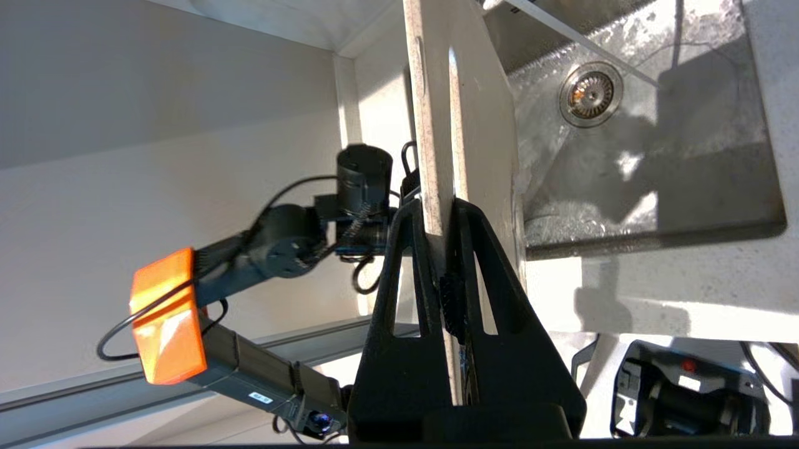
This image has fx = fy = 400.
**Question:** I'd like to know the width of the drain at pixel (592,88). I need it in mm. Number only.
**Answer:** 114

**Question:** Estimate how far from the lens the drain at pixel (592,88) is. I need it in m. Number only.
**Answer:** 0.745

